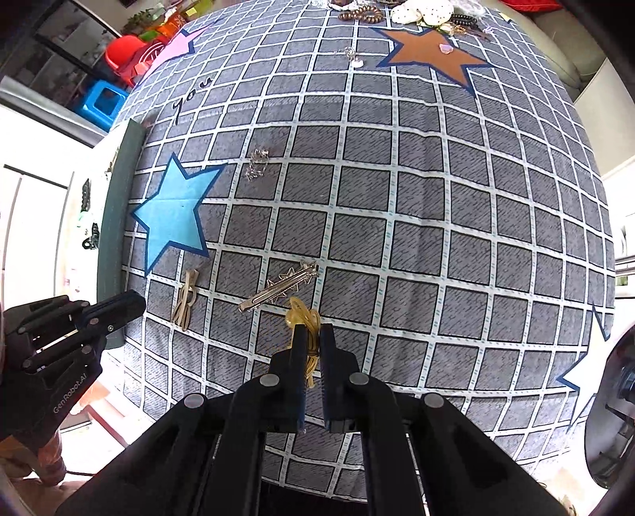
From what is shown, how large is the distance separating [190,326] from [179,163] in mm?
169

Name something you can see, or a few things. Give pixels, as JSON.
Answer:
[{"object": "yellow hair tie", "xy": [304, 318]}]

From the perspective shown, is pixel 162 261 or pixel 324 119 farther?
pixel 162 261

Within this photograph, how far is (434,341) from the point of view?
148mm

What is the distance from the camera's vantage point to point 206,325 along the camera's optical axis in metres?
0.188

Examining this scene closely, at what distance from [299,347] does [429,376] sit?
0.371 ft

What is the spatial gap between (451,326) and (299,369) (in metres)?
0.123

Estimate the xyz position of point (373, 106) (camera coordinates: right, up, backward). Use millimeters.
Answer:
(54, 143, -173)

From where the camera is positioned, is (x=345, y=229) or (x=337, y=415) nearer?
(x=337, y=415)

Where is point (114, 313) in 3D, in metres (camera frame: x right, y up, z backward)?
(-0.142, -0.031, -0.131)

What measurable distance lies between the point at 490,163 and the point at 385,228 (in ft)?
0.379

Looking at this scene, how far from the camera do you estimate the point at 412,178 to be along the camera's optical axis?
161 mm

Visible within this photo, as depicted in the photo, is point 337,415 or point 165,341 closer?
point 337,415

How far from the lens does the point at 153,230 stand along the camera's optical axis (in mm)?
214

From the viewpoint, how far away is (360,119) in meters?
0.174

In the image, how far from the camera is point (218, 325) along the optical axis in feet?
0.609

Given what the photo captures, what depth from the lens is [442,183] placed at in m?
0.155

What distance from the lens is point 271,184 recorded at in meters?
0.187
